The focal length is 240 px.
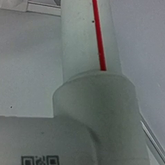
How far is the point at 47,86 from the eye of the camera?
1.718 ft

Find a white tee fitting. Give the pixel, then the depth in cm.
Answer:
(101, 161), 6.7 cm

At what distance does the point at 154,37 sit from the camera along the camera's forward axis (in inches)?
19.75

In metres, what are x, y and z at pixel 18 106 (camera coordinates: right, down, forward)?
(-0.131, 0.047, 0.477)

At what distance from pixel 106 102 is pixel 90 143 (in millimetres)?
15

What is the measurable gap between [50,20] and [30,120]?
56.7cm

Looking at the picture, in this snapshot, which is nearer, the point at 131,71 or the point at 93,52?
the point at 93,52

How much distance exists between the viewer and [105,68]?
0.09 meters

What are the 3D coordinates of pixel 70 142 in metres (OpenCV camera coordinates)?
(-0.004, 0.017, 0.067)

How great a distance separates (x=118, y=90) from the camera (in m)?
0.08

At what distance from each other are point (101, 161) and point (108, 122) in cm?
1.3

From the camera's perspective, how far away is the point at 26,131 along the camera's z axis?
67 millimetres

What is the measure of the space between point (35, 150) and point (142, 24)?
497 millimetres

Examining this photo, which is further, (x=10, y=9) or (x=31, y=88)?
(x=10, y=9)

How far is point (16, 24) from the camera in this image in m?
0.56

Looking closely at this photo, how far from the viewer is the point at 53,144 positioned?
0.07m

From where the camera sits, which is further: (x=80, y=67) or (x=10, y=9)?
(x=10, y=9)

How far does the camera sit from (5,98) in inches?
18.67
